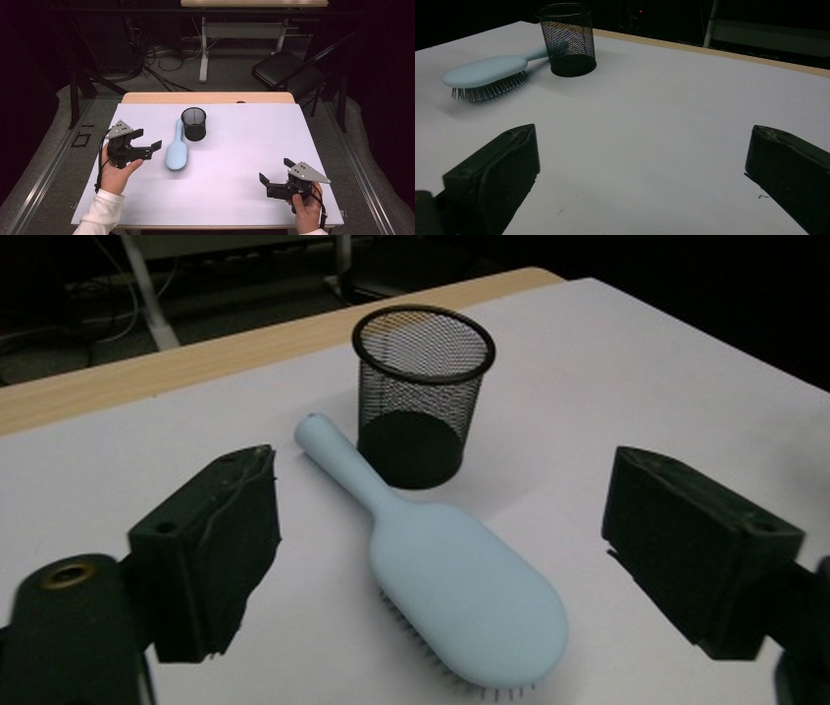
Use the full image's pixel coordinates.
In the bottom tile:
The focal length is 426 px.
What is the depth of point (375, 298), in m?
1.018
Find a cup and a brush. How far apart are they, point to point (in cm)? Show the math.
Cup: at (421, 390), depth: about 24.6 cm
Brush: at (460, 596), depth: about 21.2 cm
Gap across the image: about 11.1 cm
Depth gap = 24.6 - 21.2 = 3.4 cm
Distance = sqrt(gap across the image^2 + depth gap^2) = sqrt(11.1^2 + 3.4^2) = 11.6 cm
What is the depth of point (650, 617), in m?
0.261
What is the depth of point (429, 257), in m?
1.152
